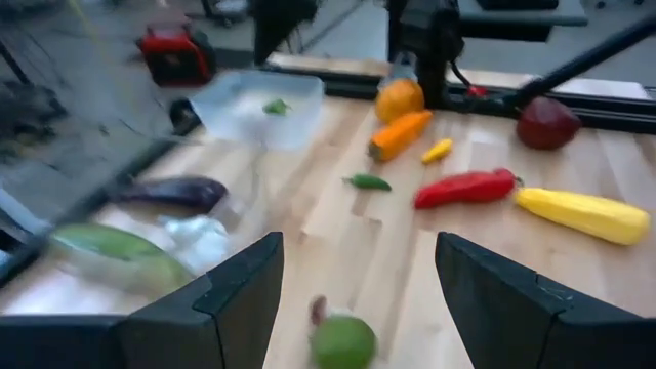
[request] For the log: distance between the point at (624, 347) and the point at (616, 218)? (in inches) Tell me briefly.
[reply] 14.9 inches
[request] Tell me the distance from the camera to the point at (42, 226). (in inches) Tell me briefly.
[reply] It's 15.1 inches away.
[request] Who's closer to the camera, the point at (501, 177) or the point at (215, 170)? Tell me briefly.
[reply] the point at (501, 177)
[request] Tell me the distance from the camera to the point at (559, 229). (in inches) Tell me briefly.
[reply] Maybe 14.4 inches.
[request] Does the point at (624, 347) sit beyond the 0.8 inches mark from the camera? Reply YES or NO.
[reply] YES
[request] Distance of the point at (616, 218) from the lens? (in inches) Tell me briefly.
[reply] 13.1 inches from the camera.
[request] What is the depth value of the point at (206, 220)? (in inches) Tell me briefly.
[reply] Maybe 13.7 inches.
